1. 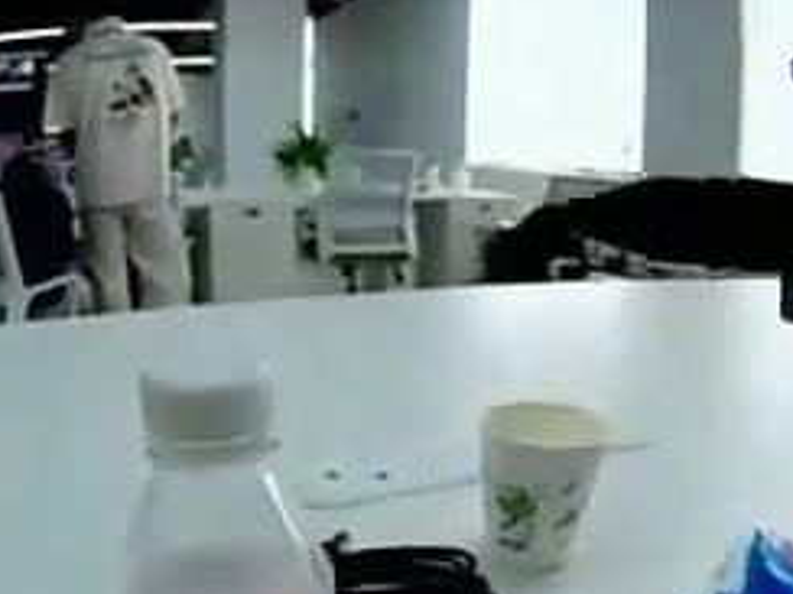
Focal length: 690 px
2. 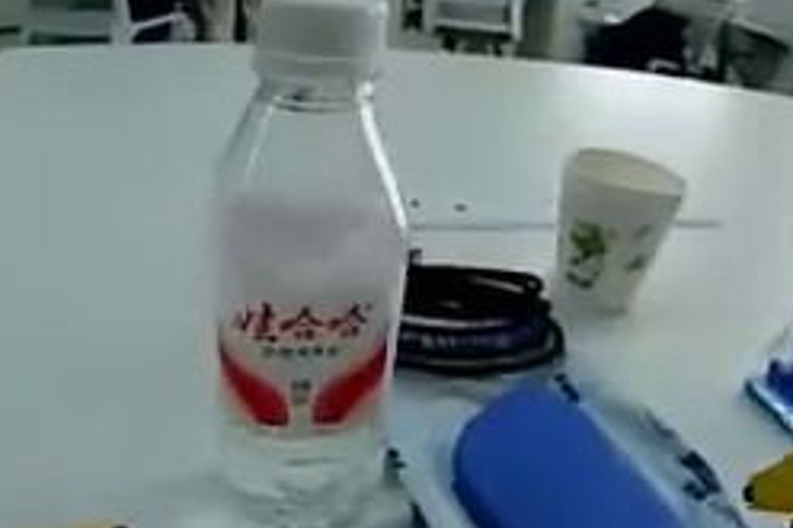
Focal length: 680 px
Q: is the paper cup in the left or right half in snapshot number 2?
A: Right
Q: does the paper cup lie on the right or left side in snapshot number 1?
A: Right
